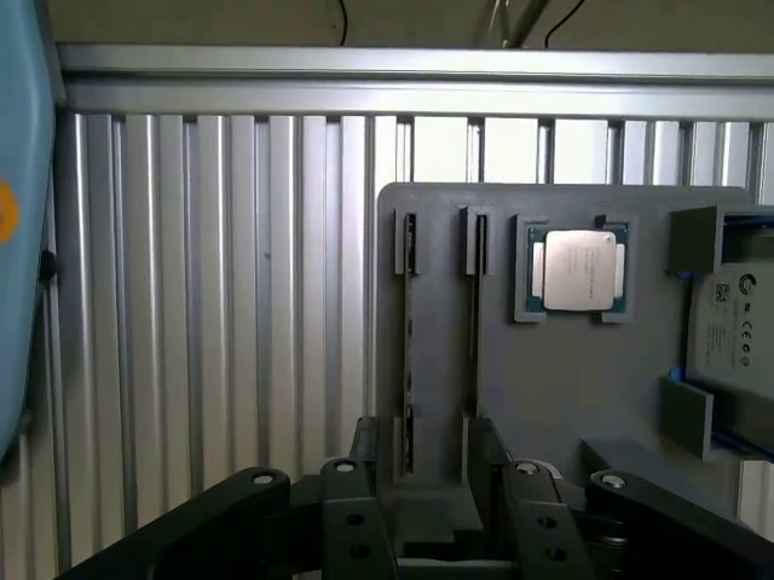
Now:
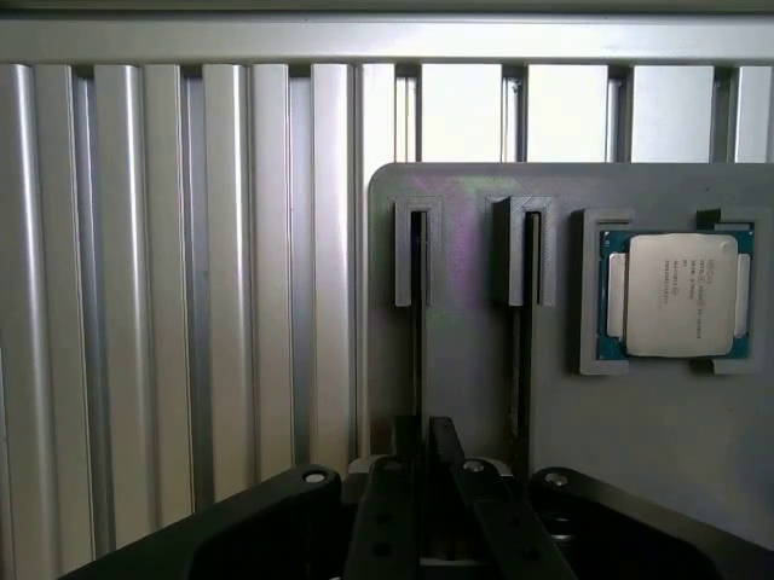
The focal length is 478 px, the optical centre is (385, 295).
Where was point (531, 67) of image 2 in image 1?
[486, 119]
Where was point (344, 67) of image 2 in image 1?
[362, 118]
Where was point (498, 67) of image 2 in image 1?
[465, 119]
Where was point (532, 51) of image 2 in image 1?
[486, 108]
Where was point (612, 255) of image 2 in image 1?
[535, 244]
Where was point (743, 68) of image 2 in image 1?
[627, 121]
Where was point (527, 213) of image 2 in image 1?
[478, 216]
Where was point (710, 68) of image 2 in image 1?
[605, 121]
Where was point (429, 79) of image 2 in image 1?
[419, 127]
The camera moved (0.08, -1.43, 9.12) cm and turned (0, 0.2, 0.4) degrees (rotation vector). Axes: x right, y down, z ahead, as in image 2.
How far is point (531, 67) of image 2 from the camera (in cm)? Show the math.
In image 1: (486, 119)
Lens distortion: small
Corrected for the turn = (486, 119) rotated by (0, -0.2, -0.4) degrees = (483, 118)
Parallax in y = 118 - 67 = 51 px
Pixels from centre = 118 - 295 = -177 px
Depth = (focal length * move down - pixels from centre * move ahead) / parallax = (478 * (-1.43) - (-177) * 9.12) / 51 = (-683.54 - (-1614.24)) / 51 = 930.7 / 51 = 18.2 cm
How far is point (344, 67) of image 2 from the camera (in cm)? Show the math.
In image 1: (362, 118)
Lens distortion: small
Corrected for the turn = (362, 118) rotated by (0, -0.2, -0.4) degrees = (359, 118)
Parallax in y = 118 - 67 = 51 px
Pixels from centre = 118 - 295 = -177 px
Depth = (focal length * move down - pixels from centre * move ahead) / parallax = (478 * (-1.43) - (-177) * 9.12) / 51 = (-683.54 - (-1614.24)) / 51 = 930.7 / 51 = 18.2 cm
